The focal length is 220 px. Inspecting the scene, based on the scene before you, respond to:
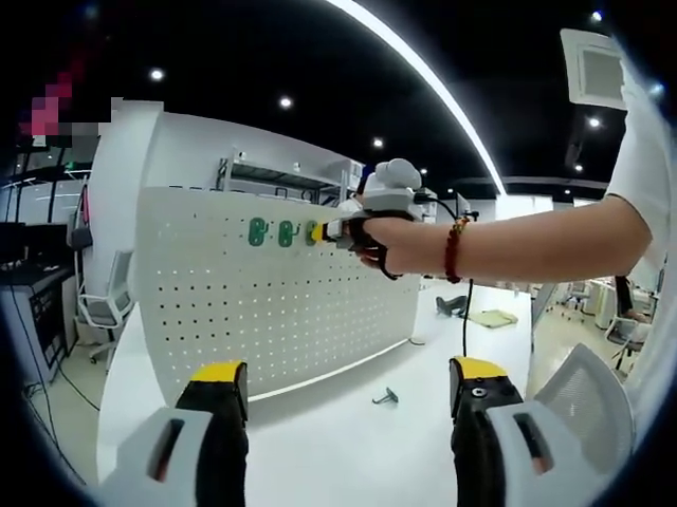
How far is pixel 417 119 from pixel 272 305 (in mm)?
3586

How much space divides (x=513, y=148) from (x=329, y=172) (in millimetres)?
3453

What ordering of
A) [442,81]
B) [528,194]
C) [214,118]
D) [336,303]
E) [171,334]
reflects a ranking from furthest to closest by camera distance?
1. [528,194]
2. [214,118]
3. [442,81]
4. [336,303]
5. [171,334]

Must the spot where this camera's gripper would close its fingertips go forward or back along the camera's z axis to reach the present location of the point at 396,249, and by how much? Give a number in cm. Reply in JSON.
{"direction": "forward", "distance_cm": 12.0}

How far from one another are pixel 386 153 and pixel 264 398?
4.55m

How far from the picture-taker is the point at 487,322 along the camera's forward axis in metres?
0.82

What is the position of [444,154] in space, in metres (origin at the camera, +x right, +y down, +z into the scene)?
(2.048, -2.120, 3.896)

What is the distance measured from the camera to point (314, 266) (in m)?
0.41

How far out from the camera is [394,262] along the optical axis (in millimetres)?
255

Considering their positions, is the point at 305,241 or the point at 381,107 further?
the point at 381,107

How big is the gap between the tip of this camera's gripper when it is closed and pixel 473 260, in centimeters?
13.5

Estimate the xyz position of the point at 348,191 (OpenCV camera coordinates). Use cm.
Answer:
(5.6, -93.7, 304.8)

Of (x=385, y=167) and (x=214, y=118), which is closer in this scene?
(x=385, y=167)

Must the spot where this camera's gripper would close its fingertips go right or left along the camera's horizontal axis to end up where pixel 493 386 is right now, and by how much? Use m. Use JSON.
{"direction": "right", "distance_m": 0.066}

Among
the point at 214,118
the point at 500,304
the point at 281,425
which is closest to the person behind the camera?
the point at 281,425

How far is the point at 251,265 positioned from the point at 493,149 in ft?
15.02

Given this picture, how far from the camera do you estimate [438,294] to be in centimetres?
143.2

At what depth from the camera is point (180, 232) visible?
0.822 ft

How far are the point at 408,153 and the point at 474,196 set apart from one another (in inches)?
99.01

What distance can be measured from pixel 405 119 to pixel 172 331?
369.1cm

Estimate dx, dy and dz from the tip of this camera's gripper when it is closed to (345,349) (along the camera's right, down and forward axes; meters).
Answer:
(0.004, 0.162, 0.370)

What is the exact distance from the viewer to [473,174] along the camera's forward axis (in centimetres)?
456.9

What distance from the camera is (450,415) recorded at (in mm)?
313

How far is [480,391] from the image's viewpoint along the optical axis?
6.7cm

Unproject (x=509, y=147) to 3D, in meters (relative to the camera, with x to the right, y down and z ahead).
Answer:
(3.029, -2.044, 2.899)

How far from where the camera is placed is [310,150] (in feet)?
10.41

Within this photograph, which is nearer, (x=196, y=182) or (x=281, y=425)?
(x=281, y=425)
